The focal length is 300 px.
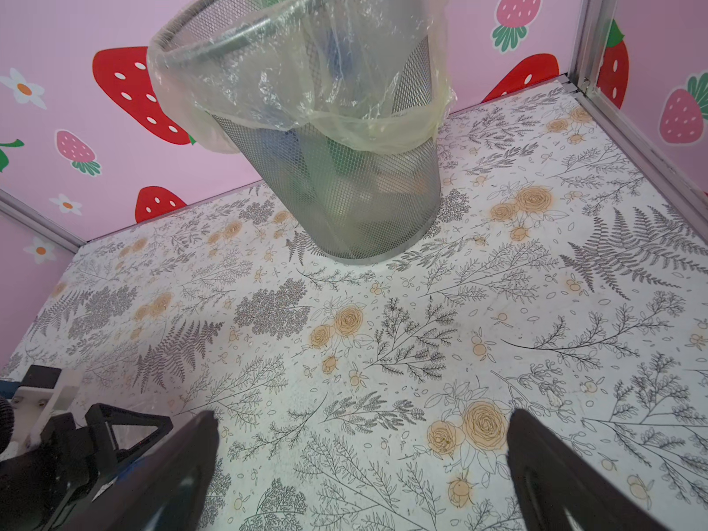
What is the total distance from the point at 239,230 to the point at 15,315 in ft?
1.846

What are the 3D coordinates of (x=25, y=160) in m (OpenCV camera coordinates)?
(-0.688, -0.204, 0.640)

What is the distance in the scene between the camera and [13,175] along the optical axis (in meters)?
0.663

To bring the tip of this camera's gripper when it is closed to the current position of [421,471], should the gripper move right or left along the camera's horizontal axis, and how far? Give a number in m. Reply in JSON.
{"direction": "right", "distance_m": 0.059}

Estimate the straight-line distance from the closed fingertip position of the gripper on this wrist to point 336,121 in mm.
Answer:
197

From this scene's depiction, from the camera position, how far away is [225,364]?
419mm

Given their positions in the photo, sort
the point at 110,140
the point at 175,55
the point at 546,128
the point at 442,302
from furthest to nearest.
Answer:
the point at 110,140 → the point at 546,128 → the point at 442,302 → the point at 175,55

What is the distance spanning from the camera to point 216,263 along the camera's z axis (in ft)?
1.799

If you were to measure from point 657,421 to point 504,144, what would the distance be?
14.36 inches

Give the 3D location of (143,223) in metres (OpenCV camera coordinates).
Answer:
(-0.539, -0.101, 0.777)

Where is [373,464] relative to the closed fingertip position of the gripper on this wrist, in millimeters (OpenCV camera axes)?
(16, 131, 195)

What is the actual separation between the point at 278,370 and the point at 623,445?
1.133 ft

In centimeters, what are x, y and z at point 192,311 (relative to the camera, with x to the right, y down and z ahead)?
(-26.7, 7.0, 50.1)

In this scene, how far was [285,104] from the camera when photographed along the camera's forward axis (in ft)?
0.665

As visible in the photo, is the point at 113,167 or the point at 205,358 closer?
the point at 205,358

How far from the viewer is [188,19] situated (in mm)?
323

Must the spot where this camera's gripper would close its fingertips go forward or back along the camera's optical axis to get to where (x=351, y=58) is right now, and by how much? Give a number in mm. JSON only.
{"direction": "forward", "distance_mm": 106}

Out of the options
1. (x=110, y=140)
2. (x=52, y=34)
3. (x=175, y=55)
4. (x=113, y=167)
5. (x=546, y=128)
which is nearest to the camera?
(x=175, y=55)

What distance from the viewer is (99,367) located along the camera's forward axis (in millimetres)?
511

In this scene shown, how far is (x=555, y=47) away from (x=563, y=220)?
1.093ft

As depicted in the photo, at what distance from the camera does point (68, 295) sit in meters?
0.673

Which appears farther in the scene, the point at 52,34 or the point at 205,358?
the point at 52,34

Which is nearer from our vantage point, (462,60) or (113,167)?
(462,60)

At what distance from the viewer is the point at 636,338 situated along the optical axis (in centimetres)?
26.6

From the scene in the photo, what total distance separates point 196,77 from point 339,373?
296mm

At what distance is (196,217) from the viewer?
658mm

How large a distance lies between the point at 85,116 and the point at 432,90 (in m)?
0.672
